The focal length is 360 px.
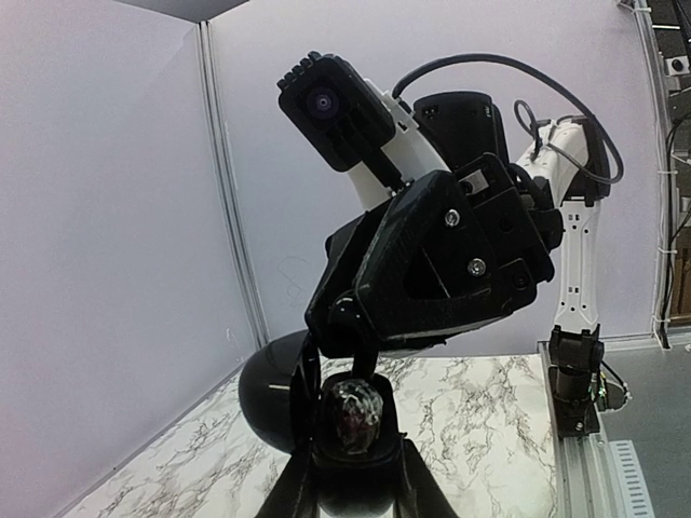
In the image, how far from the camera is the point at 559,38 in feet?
1.773

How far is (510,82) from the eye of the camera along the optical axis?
2.001 feet

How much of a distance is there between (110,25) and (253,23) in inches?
14.15

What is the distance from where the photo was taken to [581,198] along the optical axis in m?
0.417

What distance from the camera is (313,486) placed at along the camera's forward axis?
0.079 metres

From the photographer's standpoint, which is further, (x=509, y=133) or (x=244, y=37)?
(x=244, y=37)

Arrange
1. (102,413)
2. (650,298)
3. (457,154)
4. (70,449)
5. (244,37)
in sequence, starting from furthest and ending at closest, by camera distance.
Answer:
(244,37) → (650,298) → (102,413) → (70,449) → (457,154)

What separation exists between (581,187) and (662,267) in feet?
1.282

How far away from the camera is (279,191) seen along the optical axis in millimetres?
873

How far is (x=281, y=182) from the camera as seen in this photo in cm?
86.5

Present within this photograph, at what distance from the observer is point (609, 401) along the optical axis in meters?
0.481

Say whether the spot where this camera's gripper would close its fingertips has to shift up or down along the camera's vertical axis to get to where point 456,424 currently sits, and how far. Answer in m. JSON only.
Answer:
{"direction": "down", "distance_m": 0.206}

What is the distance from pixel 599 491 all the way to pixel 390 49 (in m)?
0.857

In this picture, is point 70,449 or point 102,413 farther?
point 102,413

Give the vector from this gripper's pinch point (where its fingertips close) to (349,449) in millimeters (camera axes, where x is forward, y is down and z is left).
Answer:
(-18, -12, 2)

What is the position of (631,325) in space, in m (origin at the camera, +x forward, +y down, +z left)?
(0.636, 0.130, -0.616)

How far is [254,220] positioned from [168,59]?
1.577ft

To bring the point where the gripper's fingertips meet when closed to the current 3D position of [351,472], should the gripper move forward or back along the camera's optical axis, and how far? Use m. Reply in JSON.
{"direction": "back", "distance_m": 0.021}

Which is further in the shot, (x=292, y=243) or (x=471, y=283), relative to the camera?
(x=292, y=243)

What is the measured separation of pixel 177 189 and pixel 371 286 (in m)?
0.812

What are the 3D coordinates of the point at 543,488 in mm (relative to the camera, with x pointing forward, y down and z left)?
(366, 287, -247)

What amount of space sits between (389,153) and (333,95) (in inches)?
1.50

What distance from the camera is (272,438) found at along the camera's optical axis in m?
0.073

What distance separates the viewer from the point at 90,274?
21.89 inches

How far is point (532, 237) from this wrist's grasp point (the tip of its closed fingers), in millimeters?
115

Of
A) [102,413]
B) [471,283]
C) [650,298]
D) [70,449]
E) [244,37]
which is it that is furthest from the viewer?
[244,37]

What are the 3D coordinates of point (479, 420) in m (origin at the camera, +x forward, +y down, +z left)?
(0.538, 0.253, -0.210)
